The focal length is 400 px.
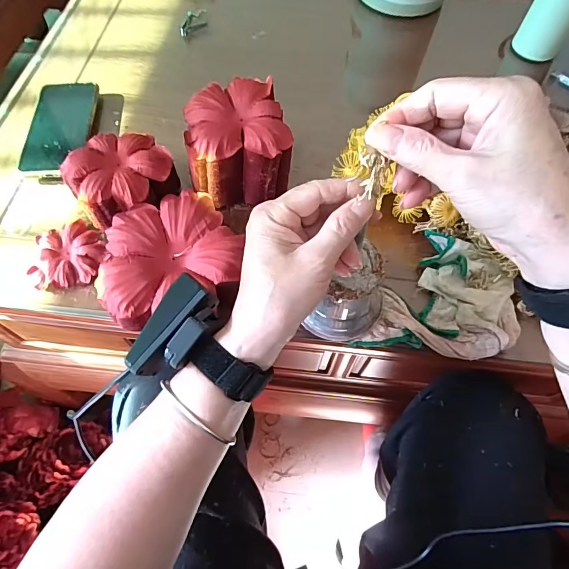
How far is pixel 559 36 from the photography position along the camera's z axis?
0.572 metres

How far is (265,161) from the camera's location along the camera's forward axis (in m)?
0.402

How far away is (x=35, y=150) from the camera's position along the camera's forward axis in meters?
0.470

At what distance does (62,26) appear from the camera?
0.618m

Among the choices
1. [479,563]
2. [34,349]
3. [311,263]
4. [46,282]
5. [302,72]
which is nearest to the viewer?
[311,263]

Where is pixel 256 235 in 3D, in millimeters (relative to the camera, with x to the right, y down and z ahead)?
(-18, -32, 264)

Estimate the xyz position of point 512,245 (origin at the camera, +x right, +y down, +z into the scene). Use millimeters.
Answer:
(119, -20, 210)

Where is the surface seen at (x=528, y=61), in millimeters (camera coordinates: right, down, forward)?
(370, -338, 611)

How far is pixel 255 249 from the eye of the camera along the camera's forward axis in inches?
10.38

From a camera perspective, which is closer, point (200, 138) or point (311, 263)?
point (311, 263)

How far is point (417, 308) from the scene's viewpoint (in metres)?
0.403

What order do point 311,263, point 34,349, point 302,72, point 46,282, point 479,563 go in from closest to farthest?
point 311,263 < point 479,563 < point 46,282 < point 34,349 < point 302,72

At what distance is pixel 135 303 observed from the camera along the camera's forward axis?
0.346m

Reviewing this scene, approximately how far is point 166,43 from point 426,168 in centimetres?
54.9

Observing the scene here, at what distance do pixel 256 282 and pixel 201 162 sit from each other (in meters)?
0.193

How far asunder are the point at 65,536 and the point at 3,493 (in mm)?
544

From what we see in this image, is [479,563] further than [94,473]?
Yes

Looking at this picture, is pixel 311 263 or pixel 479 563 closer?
pixel 311 263

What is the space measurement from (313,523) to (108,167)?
0.711 metres

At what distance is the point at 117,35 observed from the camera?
24.18 inches

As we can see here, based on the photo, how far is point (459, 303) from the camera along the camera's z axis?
0.396 metres

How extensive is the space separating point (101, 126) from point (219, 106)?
0.195m

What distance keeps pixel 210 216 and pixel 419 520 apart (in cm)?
36.5
